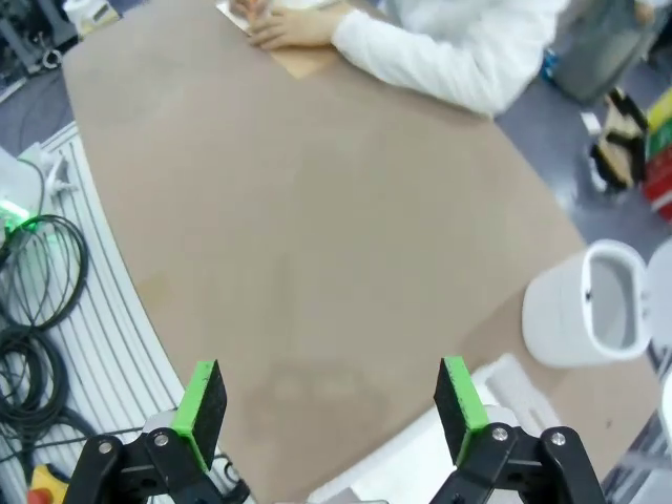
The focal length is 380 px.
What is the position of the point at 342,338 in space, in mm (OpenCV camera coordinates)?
(9, 93, 455)

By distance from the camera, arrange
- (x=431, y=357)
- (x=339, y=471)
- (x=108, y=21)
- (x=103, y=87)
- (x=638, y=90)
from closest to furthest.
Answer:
(x=339, y=471) → (x=431, y=357) → (x=103, y=87) → (x=108, y=21) → (x=638, y=90)

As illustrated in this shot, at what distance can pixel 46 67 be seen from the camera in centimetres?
154.9

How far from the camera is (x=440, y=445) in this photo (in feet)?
1.381

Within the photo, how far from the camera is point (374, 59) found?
52.3cm

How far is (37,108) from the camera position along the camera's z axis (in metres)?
1.518

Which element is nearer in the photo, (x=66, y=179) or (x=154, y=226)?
(x=154, y=226)

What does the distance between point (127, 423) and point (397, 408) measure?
43.6 cm

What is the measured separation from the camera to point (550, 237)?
1.698ft

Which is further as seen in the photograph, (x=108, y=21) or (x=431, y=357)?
(x=108, y=21)

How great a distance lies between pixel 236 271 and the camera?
1.538ft

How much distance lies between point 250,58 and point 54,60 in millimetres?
2008

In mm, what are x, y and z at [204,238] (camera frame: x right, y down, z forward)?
(-171, -29, 478)

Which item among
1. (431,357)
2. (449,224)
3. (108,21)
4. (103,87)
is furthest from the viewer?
(108,21)

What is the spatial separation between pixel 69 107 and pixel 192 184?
171.0cm

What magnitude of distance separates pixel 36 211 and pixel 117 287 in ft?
0.882

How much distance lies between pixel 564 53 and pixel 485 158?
6.594 feet

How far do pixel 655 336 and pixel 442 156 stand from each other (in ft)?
1.276

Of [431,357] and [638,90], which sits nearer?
[431,357]

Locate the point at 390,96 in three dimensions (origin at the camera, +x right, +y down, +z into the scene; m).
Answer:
(0.087, -0.263, 0.564)

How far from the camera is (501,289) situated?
0.488 meters

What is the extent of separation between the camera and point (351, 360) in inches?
17.65

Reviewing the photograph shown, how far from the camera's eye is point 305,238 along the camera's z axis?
48.7 centimetres
